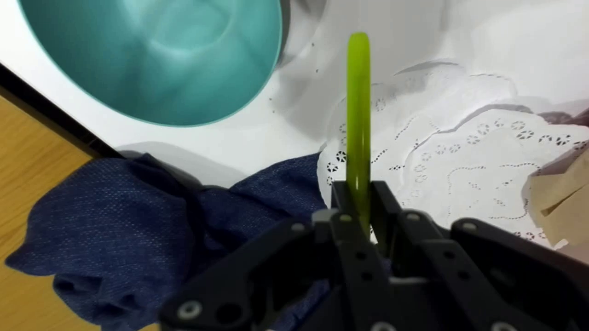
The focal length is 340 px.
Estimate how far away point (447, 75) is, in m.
0.342
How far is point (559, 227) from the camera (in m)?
0.417
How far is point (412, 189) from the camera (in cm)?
44.2
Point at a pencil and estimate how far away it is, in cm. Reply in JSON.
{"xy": [358, 110], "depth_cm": 15.6}
